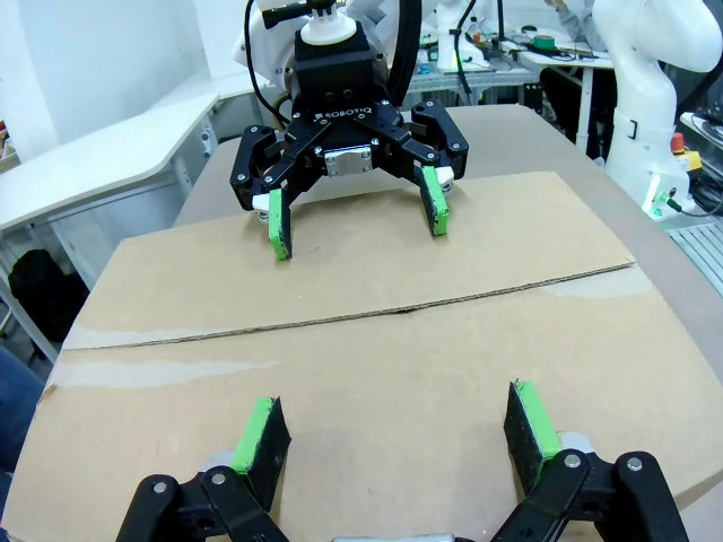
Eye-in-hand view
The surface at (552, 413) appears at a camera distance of 13.7cm.
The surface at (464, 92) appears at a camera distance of 149.9cm.
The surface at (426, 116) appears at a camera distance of 27.0cm.
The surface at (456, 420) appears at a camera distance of 14.1cm.
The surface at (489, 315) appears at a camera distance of 18.4cm.
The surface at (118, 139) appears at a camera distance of 94.7cm.
